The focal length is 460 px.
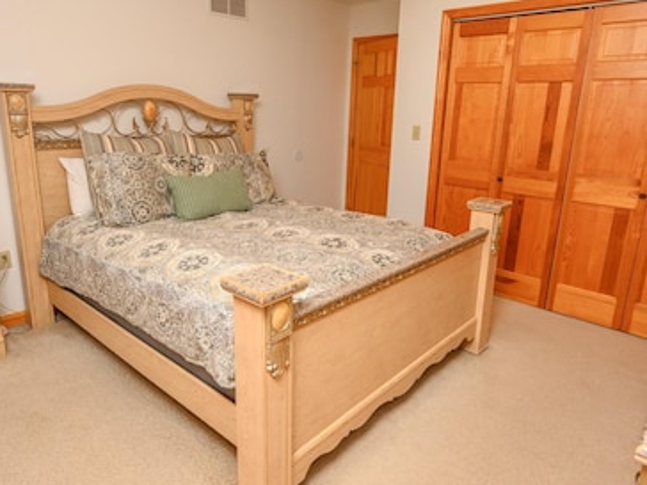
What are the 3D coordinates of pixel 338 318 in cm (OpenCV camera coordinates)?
(5, 26, 162)

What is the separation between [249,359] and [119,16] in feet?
8.65

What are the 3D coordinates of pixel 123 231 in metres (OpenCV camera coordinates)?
(-1.06, -0.06, 2.38)

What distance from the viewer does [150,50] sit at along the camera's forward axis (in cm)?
306

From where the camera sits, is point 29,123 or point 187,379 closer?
point 187,379

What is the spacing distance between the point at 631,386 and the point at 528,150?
5.09 ft

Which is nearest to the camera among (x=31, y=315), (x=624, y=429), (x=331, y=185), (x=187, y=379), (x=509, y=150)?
(x=187, y=379)

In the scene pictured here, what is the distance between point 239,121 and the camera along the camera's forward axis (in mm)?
3575

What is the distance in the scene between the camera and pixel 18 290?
110 inches

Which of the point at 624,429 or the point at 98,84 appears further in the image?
the point at 98,84

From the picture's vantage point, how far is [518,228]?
3327mm

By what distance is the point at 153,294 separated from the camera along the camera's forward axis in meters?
1.85

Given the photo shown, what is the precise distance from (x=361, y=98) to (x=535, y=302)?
100 inches

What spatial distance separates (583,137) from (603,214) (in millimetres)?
501

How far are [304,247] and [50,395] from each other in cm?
142

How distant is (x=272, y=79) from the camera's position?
3.90m

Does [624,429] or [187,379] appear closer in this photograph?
[187,379]

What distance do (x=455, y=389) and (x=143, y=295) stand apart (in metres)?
1.59

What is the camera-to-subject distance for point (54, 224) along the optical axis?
2.69 m

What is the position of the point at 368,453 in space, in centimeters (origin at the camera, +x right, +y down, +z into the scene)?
(18, 86, 193)

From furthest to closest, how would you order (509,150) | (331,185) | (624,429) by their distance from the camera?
(331,185)
(509,150)
(624,429)

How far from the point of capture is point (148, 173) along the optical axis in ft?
8.67

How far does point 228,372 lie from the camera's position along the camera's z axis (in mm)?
1535
